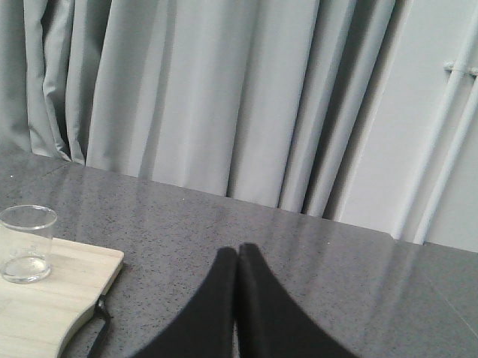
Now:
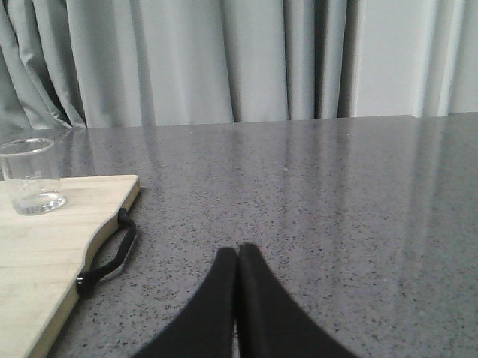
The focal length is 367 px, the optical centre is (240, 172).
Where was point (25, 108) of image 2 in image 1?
[32, 131]
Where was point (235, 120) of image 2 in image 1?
[228, 194]
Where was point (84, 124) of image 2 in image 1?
[83, 162]
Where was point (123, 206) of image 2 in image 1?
[103, 293]
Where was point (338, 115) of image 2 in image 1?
[323, 217]
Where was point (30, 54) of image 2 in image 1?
[53, 87]
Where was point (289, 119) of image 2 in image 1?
[278, 207]
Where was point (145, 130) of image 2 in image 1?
[140, 184]
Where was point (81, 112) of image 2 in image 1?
[84, 149]
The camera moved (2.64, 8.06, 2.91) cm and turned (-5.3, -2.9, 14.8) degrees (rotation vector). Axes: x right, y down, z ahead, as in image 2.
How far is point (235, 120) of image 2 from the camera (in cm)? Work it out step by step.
Same point in image 1: (228, 194)
Lens distortion: small
Corrected for the turn = (228, 194) rotated by (5.3, 2.9, -14.8) degrees = (248, 160)
Shift in y = 160 - 120 = 40 px
Pixels from centre = 160 - 172 = -12 px
Depth = (focal length * move down - pixels from centre * move ahead) / shift = (367 * 8.06 - (-12) * 2.91) / 40 = (2958.02 - (-34.92)) / 40 = 2992.94 / 40 = 74.8 cm
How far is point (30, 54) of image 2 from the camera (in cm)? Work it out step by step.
Same point in image 1: (53, 87)
Lens distortion: small
Corrected for the turn = (53, 87) rotated by (5.3, 2.9, -14.8) degrees = (53, 102)
Shift in y = 102 - 54 = 48 px
Pixels from centre = 102 - 172 = -70 px
Depth = (focal length * move down - pixels from centre * move ahead) / shift = (367 * 8.06 - (-70) * 2.91) / 48 = (2958.02 - (-203.7)) / 48 = 3161.72 / 48 = 65.9 cm
